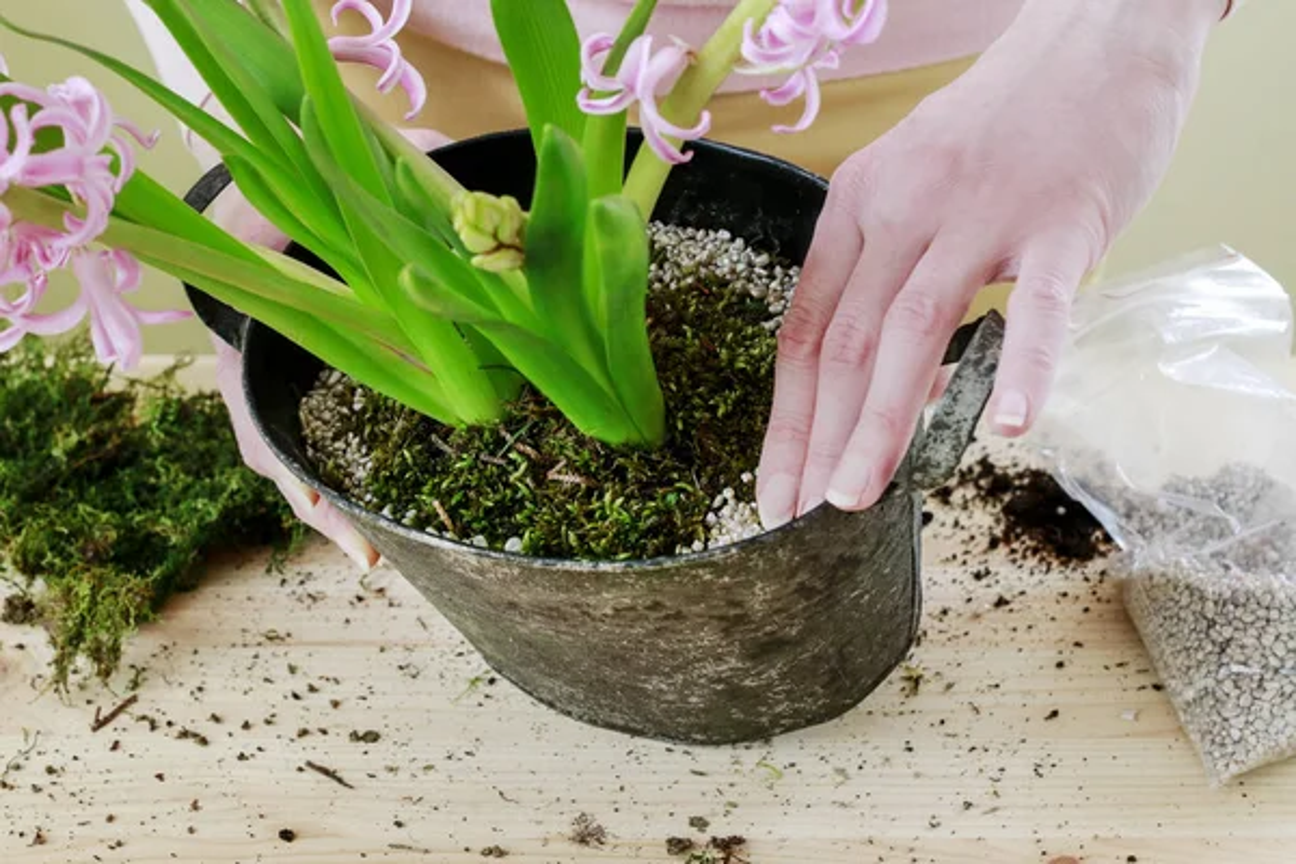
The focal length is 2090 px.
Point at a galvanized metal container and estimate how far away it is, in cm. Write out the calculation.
Pixel: (683, 605)
Opposite edges: (197, 294), (910, 644)
Size in the image = √((910 - 197)² + (644 - 294)²) = 794 px
Real size ≈ 22.5 cm
Depth = focal length × real size / size in the image = 2090 × 22.5 / 794 = 59.2 cm
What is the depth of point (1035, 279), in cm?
52.5
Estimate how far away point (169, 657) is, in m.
0.704
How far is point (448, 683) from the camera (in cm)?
68.4
